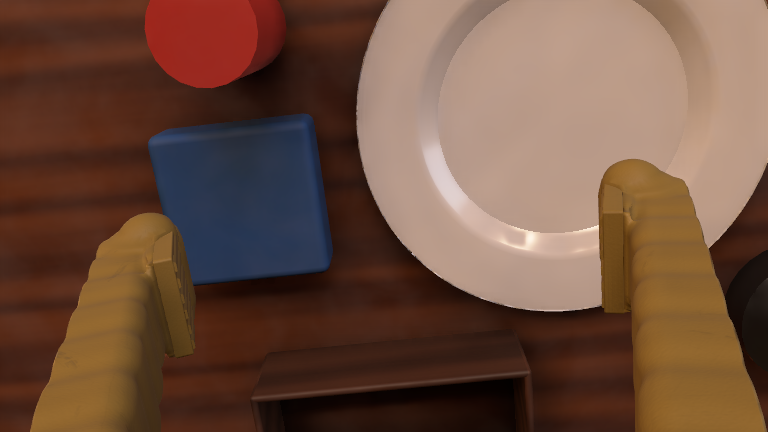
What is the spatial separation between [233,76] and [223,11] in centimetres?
3.1

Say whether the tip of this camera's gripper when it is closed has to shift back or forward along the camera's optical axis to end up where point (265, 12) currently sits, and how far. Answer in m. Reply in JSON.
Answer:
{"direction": "forward", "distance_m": 0.119}

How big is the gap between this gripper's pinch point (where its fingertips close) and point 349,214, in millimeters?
216

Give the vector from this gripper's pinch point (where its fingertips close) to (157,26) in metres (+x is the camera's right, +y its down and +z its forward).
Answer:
(-0.114, -0.102, 0.093)

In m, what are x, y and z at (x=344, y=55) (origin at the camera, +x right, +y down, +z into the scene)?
(-0.025, -0.101, 0.417)

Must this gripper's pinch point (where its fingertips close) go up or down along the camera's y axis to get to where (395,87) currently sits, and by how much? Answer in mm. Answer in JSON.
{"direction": "up", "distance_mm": 87}

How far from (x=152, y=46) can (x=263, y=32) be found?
55mm

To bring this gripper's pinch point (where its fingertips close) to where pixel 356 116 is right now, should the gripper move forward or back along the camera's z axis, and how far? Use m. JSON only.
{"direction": "forward", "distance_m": 0.175}

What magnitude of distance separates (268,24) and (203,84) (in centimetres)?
5.1

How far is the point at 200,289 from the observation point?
0.466 m

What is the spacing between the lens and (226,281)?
427mm

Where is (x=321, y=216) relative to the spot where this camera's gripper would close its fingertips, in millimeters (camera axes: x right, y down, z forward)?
(-42, -8, 182)

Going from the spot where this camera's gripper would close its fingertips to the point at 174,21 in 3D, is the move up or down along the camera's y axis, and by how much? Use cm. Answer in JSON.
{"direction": "up", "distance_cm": 10.4}

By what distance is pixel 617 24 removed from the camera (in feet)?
1.326

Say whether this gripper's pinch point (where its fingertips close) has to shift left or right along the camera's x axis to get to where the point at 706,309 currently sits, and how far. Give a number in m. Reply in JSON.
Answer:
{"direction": "right", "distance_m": 0.062}

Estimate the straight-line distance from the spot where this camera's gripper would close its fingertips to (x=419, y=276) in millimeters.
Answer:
230

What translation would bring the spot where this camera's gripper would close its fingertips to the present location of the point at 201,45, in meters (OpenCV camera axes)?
(-0.093, -0.093, 0.095)

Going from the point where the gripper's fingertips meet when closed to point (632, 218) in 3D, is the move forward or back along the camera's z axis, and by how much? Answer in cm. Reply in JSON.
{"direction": "back", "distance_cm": 4.3}

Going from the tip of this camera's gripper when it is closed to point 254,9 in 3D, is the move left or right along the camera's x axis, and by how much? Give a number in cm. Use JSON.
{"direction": "left", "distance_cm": 6.6}

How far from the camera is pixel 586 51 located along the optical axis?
409 millimetres
